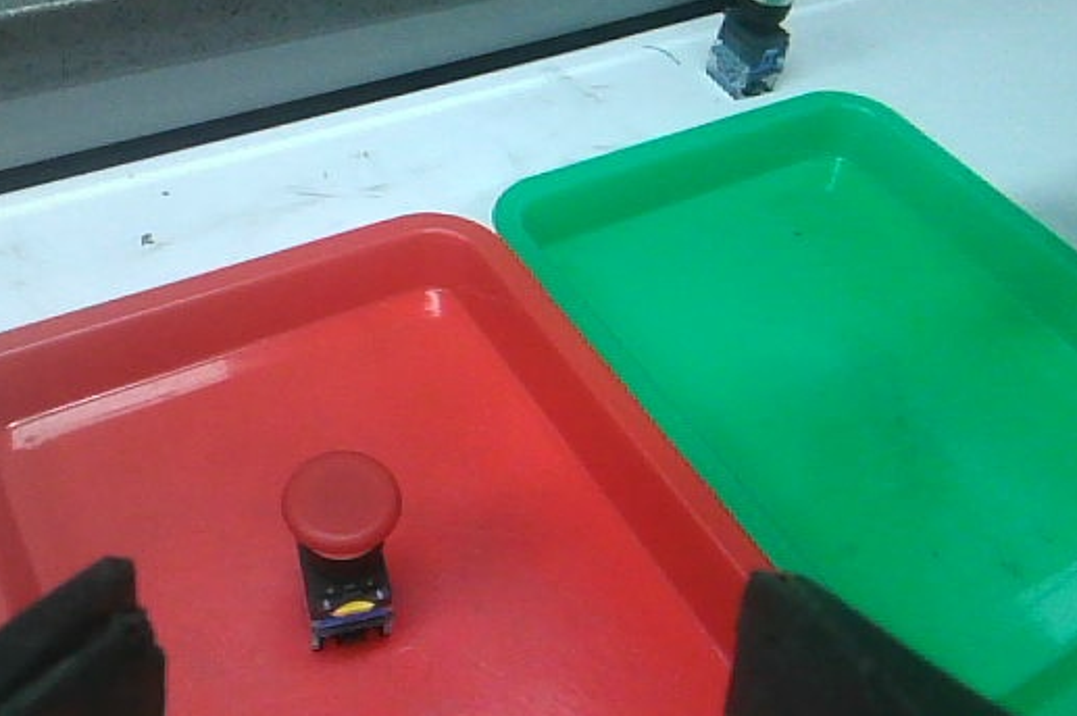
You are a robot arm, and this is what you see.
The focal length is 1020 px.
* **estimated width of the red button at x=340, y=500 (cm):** 4
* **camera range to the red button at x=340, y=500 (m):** 0.32
